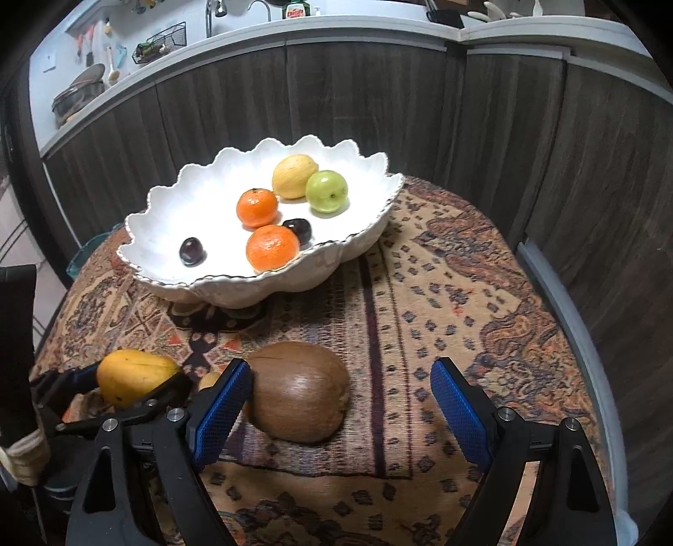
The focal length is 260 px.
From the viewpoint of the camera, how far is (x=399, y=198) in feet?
1.039

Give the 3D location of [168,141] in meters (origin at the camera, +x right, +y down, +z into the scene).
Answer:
(-0.523, -0.450, 0.563)

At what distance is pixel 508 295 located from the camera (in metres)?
0.201

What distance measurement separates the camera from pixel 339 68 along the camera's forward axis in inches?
18.13

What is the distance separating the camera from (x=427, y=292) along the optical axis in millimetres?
208

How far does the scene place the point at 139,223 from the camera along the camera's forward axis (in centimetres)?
20.8

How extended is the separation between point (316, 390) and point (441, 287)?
0.480ft

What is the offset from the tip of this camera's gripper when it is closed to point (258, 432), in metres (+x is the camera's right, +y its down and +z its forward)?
(-0.051, 0.051, 0.007)

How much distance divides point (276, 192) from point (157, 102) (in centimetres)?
64.4

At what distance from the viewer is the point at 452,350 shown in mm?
170

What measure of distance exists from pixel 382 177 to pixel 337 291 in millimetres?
127

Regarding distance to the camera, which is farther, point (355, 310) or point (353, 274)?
point (353, 274)

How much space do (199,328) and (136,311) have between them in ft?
0.292

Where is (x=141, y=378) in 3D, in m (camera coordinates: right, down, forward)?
(-0.130, 0.058, 0.125)

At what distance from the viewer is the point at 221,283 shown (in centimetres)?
13.4

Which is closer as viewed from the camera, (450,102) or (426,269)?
(426,269)

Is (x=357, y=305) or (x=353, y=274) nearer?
(x=357, y=305)

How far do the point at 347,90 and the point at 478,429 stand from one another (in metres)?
0.697

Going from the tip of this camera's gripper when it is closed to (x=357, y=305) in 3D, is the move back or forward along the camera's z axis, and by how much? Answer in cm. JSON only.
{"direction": "forward", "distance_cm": 7.3}

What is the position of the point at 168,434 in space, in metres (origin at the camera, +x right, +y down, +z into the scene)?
(-0.052, 0.044, 0.056)

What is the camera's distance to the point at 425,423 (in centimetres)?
13.5

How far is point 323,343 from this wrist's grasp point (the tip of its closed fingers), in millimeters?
53

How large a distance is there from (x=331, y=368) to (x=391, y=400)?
5.3 centimetres

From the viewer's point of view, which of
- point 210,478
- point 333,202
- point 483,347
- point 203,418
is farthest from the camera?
point 333,202

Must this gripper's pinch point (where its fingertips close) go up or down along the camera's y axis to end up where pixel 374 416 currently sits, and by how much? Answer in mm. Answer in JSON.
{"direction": "down", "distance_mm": 40}

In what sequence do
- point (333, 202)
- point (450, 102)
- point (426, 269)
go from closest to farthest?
point (426, 269), point (333, 202), point (450, 102)

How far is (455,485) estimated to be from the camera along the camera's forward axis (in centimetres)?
10.5
